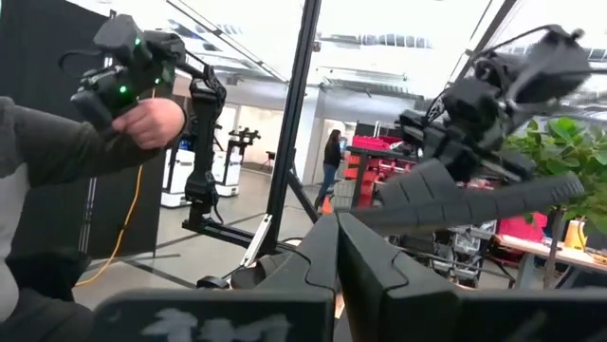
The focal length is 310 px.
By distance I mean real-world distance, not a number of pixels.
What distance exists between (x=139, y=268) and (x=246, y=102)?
125.67 inches

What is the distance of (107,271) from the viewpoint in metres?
2.047

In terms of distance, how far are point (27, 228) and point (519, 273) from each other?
10.314 ft

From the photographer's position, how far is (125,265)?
2179 mm

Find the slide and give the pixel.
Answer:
(474, 205)

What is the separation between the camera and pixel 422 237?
29.14 inches

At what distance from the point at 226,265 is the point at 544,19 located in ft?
12.057

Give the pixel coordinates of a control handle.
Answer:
(133, 57)

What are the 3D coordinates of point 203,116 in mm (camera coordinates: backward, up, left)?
(-772, 141, 255)

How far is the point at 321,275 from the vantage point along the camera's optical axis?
0.062 metres

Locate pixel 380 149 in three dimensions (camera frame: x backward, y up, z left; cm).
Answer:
(-244.2, 18.2, -60.6)

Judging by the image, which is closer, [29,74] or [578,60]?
[578,60]

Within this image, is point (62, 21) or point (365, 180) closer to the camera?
point (62, 21)

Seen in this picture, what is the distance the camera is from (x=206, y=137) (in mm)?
807

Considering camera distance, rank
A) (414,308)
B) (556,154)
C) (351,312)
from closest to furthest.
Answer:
(414,308), (351,312), (556,154)

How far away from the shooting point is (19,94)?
5.134ft

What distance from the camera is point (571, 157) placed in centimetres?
45.3

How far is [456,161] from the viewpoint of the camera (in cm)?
38.3

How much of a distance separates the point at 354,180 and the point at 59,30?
85.99 inches
